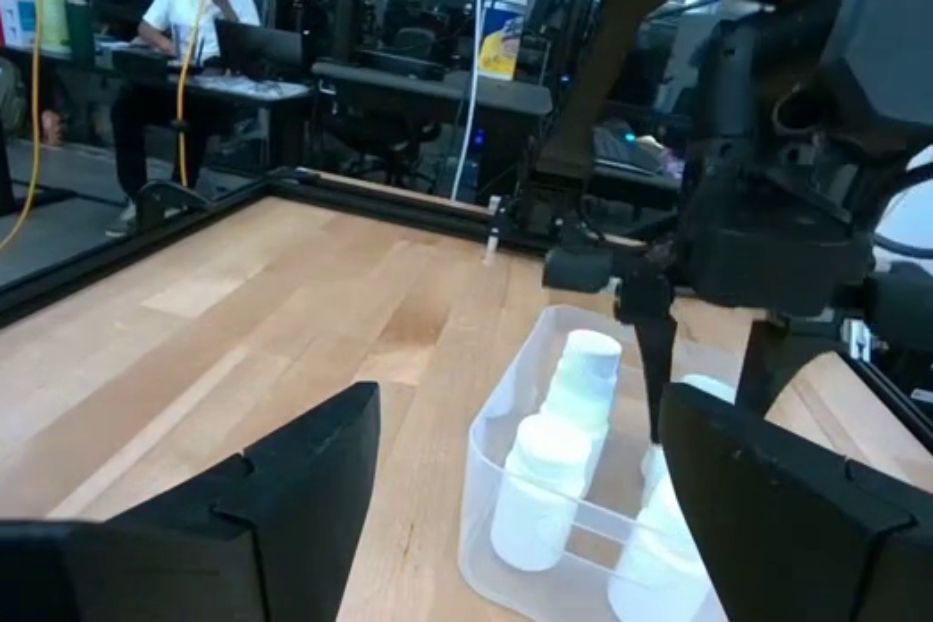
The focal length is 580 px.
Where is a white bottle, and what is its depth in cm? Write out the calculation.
Location: (529, 499)
Endpoints: (521, 569), (559, 418)
Size in the image = sqrt((559 - 521)**2 + (569 - 418)**2) = 156 px
True size ~ 7.3 cm
Depth = focal length * true size / size in the image = 580 * 7.3 / 156 = 27.1 cm
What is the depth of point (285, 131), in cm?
218.3
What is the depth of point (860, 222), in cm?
22.2
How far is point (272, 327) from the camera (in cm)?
47.0
